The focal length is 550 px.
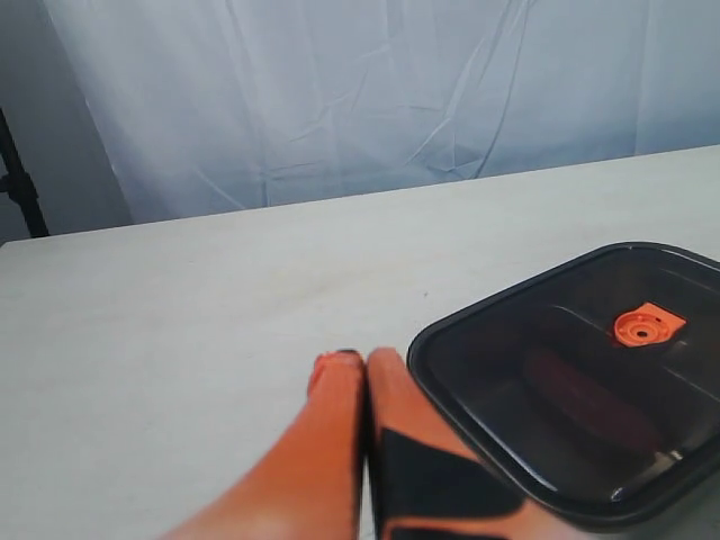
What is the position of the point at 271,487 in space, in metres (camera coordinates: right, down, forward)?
(-0.011, 0.030, 0.069)

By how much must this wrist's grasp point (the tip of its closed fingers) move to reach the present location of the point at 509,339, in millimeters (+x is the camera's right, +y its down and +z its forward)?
(98, 31, 249)

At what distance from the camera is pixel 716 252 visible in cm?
49.7

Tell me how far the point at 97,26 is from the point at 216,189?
0.24 meters

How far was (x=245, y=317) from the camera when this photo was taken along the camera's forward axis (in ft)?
1.62

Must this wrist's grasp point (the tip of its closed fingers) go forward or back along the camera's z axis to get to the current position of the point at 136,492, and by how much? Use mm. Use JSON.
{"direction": "forward", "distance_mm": 229}

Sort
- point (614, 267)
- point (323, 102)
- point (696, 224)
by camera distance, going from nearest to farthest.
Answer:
point (614, 267) < point (696, 224) < point (323, 102)

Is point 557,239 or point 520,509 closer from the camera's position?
point 520,509

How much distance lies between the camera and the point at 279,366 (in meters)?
0.43

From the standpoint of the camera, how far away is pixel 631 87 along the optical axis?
2.332 ft

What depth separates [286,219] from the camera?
0.66m

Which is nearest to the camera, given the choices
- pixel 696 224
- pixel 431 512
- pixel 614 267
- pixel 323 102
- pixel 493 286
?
pixel 431 512

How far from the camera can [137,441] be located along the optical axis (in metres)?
0.38

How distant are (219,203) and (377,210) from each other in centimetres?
24.9

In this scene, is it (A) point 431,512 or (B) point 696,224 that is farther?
(B) point 696,224

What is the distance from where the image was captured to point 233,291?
532mm

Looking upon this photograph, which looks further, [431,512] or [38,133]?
[38,133]

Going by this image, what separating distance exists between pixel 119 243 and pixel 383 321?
35.7cm

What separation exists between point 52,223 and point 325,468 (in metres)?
0.83

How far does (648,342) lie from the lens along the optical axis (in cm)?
31.6

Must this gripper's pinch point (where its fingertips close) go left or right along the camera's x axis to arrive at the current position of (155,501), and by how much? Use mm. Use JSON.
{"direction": "left", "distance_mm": 125}

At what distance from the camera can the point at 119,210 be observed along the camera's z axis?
2.533 feet

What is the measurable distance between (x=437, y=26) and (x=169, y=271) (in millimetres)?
418

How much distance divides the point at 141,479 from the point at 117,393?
0.09 m

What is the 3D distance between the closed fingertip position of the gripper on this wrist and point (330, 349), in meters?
0.33

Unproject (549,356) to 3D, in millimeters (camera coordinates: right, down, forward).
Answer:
(124, 72, 362)

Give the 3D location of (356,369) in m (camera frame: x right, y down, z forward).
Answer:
(0.000, 0.023, 0.104)
